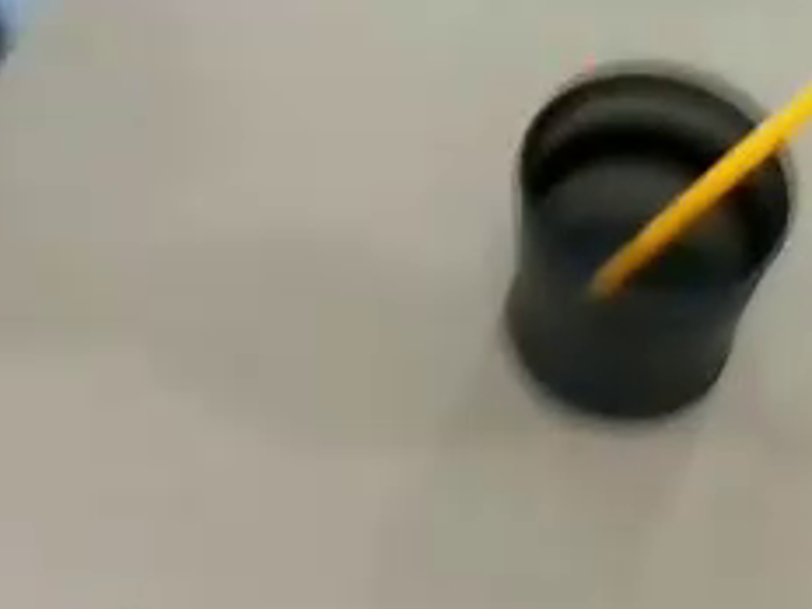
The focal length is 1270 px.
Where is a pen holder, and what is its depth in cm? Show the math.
Location: (610, 152)
Edge pixels: (634, 416), (665, 71)
Apparent span = √((665 - 634)² + (416 - 71)²) = 346 px
Physical span ≈ 11.6 cm
Distance = focal length × physical span / apparent span = 1270 × 11.6 / 346 = 42.6 cm
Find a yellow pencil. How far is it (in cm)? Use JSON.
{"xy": [649, 239], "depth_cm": 37.5}
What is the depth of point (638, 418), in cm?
43.1
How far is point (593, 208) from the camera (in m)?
0.420
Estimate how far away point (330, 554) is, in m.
0.414
